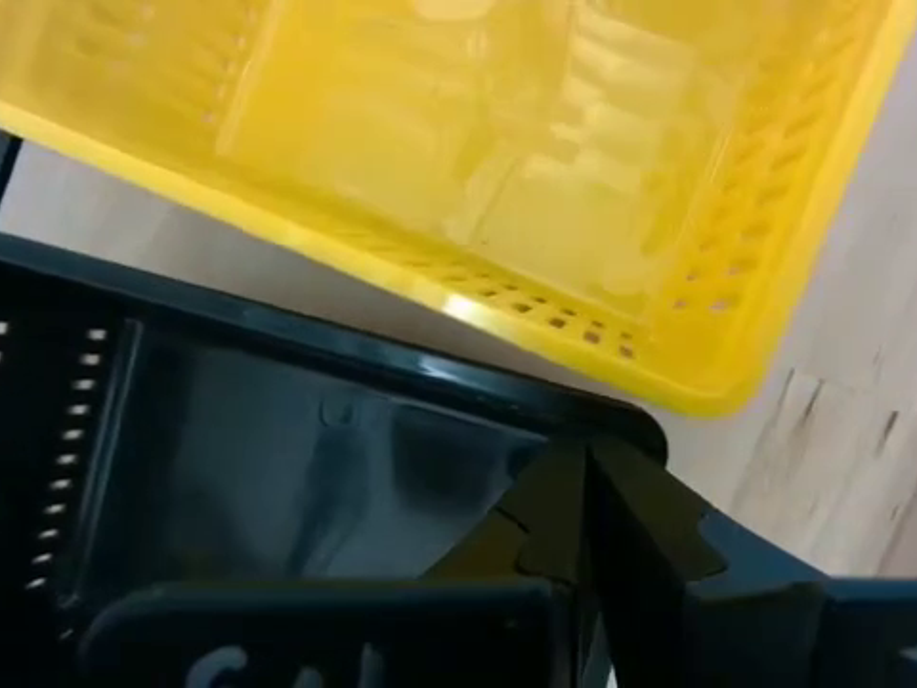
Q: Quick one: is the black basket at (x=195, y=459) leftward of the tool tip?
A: Yes
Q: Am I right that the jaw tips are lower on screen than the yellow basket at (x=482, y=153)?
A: Yes
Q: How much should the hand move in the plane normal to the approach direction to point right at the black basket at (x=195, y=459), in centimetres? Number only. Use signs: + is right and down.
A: -12, 5
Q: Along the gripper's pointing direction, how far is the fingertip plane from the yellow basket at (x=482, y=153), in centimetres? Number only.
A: 12
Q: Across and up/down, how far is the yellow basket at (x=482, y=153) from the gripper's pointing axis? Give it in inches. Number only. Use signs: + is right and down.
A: -1, -2
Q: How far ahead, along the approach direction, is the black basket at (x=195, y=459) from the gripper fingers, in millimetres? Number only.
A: 79
